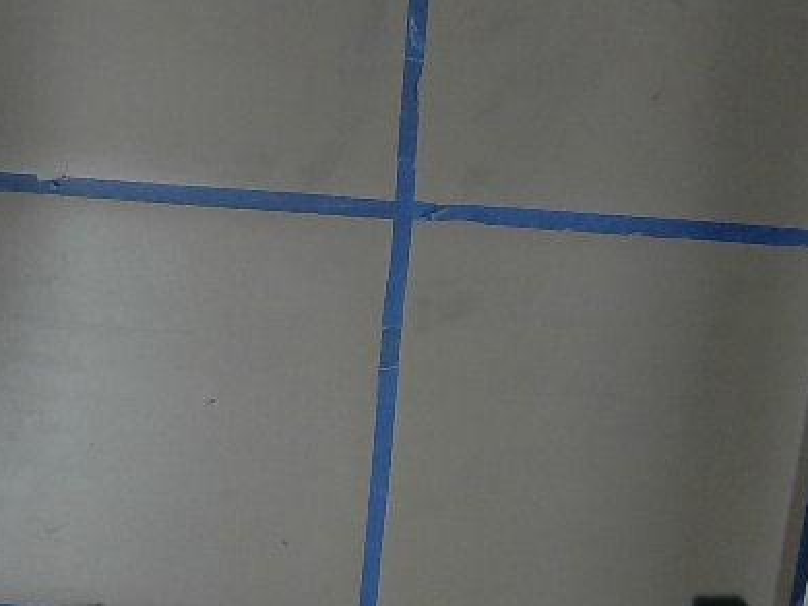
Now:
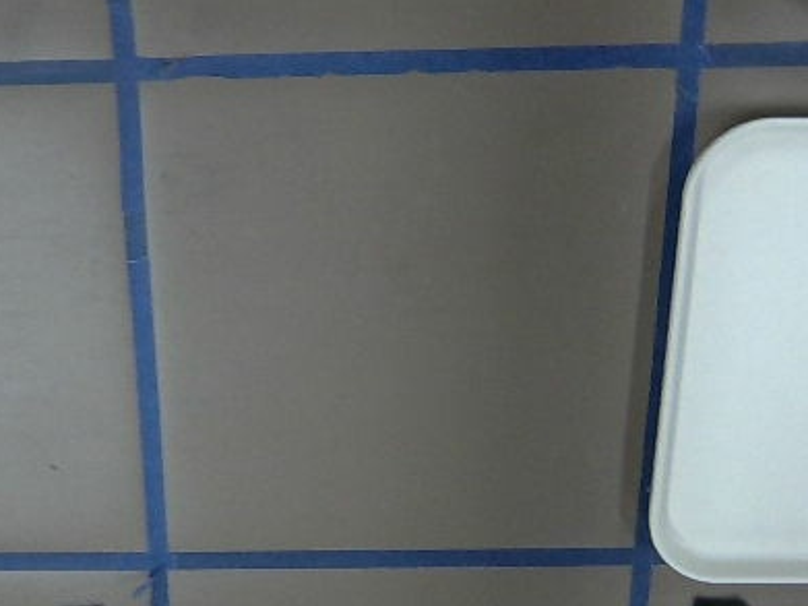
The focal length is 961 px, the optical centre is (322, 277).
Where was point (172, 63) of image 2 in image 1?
[442, 208]
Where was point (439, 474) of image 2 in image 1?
[619, 578]
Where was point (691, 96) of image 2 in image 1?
out of view
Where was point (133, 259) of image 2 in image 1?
[383, 366]
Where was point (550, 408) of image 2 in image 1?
[721, 526]
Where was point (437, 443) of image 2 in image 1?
[620, 550]
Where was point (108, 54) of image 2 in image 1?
[391, 196]
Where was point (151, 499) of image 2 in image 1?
[364, 580]
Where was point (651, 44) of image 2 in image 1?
out of view
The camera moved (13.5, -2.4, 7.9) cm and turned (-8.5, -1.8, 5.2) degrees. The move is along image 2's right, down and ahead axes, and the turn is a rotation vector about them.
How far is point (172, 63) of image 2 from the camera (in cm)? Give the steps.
Same point in image 1: (442, 208)
Lens distortion: small
Corrected for the turn = (442, 208) rotated by (8.5, 1.8, -5.2) degrees = (462, 49)
Parallax in x = 462 - 172 = 290 px
Pixels from centre = 462 - 322 = 140 px
Depth = (focal length · move right - pixels from centre · move ahead) / parallax = (961 · 13.5 - 140 · 7.9) / 290 = (12973.5 - 1106) / 290 = 11867.5 / 290 = 40.9 cm
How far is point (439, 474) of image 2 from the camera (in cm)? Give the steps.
Same point in image 1: (619, 578)
Lens distortion: small
Corrected for the turn = (619, 578) rotated by (8.5, 1.8, -5.2) degrees = (661, 401)
Parallax in x = 661 - 439 = 222 px
Pixels from centre = 661 - 322 = 339 px
Depth = (focal length · move right - pixels from centre · move ahead) / parallax = (961 · 13.5 - 339 · 7.9) / 222 = (12973.5 - 2678.1) / 222 = 10295.4 / 222 = 46.4 cm
